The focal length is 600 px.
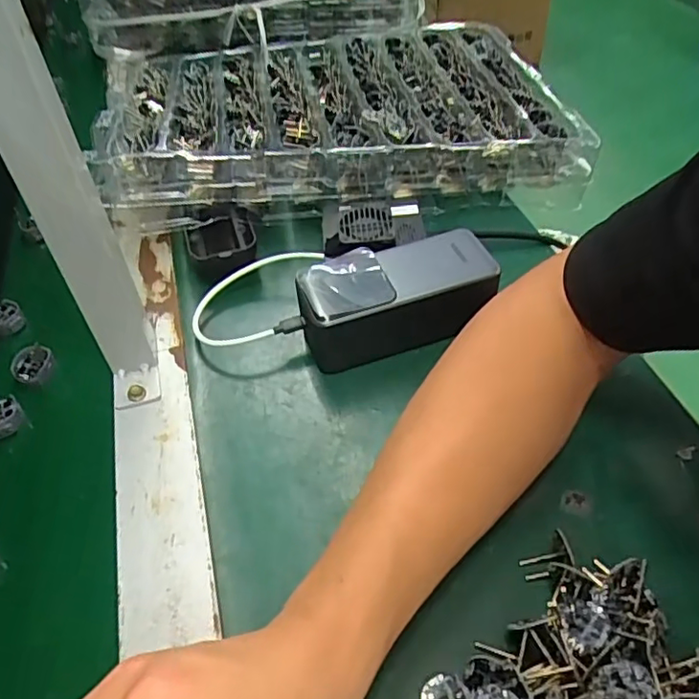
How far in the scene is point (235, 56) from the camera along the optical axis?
1.991 feet

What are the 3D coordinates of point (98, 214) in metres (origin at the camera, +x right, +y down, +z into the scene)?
(-0.142, -0.077, 0.336)

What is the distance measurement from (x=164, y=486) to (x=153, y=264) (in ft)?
0.672

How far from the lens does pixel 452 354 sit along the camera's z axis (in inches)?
12.81

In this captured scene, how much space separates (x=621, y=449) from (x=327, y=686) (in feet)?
0.745

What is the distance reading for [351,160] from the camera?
484 mm

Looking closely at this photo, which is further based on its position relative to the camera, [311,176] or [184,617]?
[311,176]

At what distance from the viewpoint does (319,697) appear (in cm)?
21.8

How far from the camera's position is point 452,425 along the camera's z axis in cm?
29.5

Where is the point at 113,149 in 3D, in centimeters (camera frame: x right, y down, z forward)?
(-17.7, -14.9, 44.5)

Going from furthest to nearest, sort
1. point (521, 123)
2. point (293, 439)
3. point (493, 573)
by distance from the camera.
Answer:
point (521, 123) → point (293, 439) → point (493, 573)

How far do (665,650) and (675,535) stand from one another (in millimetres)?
62

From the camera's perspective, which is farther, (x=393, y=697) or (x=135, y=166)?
(x=135, y=166)

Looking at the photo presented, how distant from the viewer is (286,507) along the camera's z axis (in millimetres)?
344

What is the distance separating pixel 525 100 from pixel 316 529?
428 millimetres

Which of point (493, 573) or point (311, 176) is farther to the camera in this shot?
point (311, 176)

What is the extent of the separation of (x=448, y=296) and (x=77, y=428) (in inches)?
10.15

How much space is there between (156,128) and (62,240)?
20.0 centimetres

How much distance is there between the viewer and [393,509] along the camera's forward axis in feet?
0.854

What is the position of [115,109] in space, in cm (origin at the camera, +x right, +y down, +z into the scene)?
(-19.8, -20.2, 50.1)

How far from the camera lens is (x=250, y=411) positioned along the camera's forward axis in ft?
1.280

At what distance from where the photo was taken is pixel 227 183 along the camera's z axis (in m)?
0.452

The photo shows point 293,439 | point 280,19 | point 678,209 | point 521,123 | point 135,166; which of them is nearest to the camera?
point 678,209
